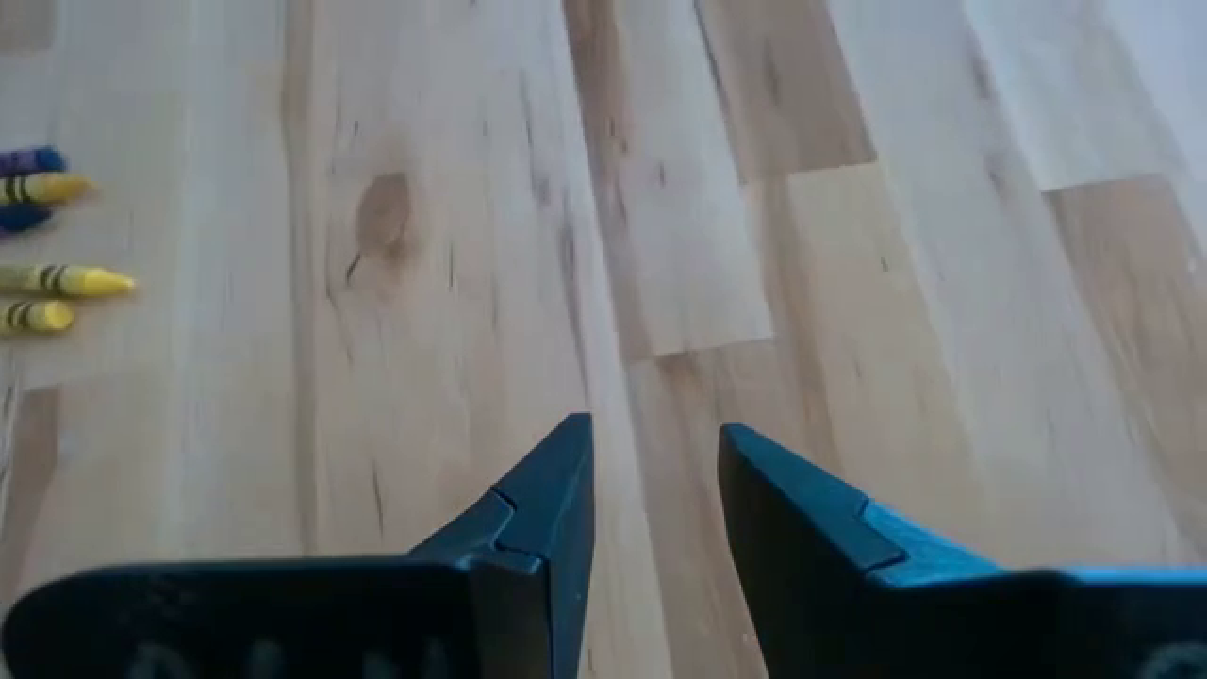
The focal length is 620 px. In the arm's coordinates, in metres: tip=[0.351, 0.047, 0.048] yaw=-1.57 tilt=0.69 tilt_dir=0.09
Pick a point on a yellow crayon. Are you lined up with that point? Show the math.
Yellow crayon: pixel (51, 187)
Spot straight below the gripper: (671, 477)
Gap right in the image ≈ -0.194 m
Gap up in the image ≈ 0.089 m
Image right, in the arm's axes = (cos(yaw), sin(yaw)) = (cos(-1.57), sin(-1.57)) = (0.001, -1.000)
Image up, in the arm's axes = (-sin(yaw), cos(yaw)) = (1.000, 0.001)
Move = gap right * image right + gap up * image up = -0.194 * (0.001, -1.000) + 0.089 * (1.000, 0.001) = (0.089, 0.194) m
Target = tip + move = (0.351, 0.047) + (0.089, 0.194) = (0.440, 0.241) m
Distance to move = sqrt(0.089^2 + 0.194^2) = 0.213 m
Lined up (within 0.02 m)? 0.213 >= 0.02, so no
